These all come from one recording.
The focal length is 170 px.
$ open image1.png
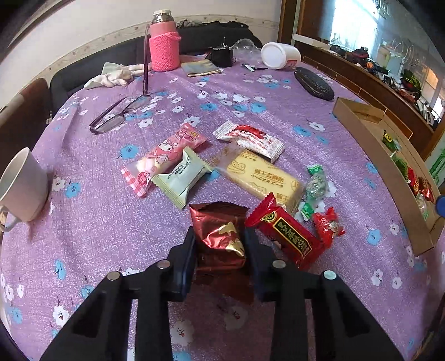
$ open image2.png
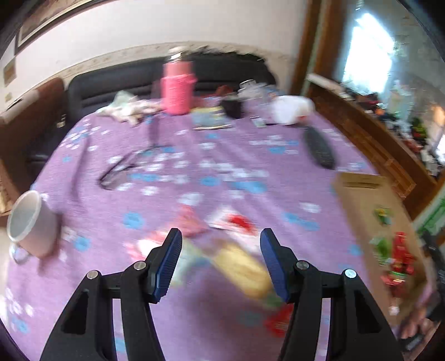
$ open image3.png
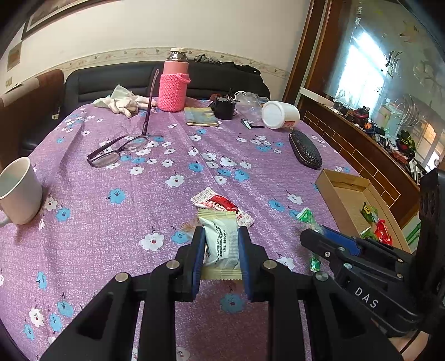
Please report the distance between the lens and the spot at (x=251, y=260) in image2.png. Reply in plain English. From where the picture was taken, the spot at (x=251, y=260) in image2.png is about 18.1 cm away.
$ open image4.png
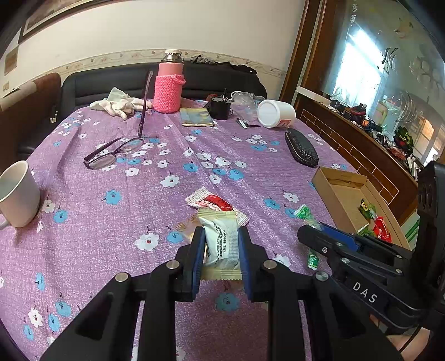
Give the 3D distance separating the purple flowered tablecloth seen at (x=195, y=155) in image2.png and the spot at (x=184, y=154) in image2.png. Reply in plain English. Taking depth into account, the purple flowered tablecloth seen at (x=195, y=155) in image2.png and the spot at (x=184, y=154) in image2.png are 2.1 cm apart.
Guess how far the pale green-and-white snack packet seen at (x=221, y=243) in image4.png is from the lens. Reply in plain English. The pale green-and-white snack packet seen at (x=221, y=243) in image4.png is at a depth of 11.1 cm.
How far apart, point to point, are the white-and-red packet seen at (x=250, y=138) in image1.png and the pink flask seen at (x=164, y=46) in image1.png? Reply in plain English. As the crow flies, the white-and-red packet seen at (x=250, y=138) in image1.png to the pink flask seen at (x=164, y=46) in image1.png is 37.3 cm.
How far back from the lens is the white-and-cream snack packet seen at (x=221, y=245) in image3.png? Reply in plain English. The z-distance from the camera to the white-and-cream snack packet seen at (x=221, y=245) in image3.png is 11.1 cm.
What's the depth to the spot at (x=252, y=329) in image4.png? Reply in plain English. Relative to the camera, the spot at (x=252, y=329) in image4.png sits at a depth of 11.7 cm.
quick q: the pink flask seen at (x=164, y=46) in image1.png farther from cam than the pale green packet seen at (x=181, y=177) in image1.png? yes
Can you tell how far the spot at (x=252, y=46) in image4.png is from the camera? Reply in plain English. The scene depth at the spot at (x=252, y=46) in image4.png is 122.9 cm.
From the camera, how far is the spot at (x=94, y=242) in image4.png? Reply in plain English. The spot at (x=94, y=242) in image4.png lies at roughly 14.5 cm from the camera.
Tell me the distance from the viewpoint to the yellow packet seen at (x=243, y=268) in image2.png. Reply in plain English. Relative to the camera, the yellow packet seen at (x=243, y=268) in image2.png sits at a depth of 17.3 cm.
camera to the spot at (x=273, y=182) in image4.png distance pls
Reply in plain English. The range from the camera to the spot at (x=273, y=182) in image4.png is 28.1 cm.
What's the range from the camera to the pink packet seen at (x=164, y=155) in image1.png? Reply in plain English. Along the camera's viewing axis, the pink packet seen at (x=164, y=155) in image1.png is 15.3 cm out.
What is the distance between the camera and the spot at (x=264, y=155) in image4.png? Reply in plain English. The spot at (x=264, y=155) in image4.png is at a depth of 34.5 cm.
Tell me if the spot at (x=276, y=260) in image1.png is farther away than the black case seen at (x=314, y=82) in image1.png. no
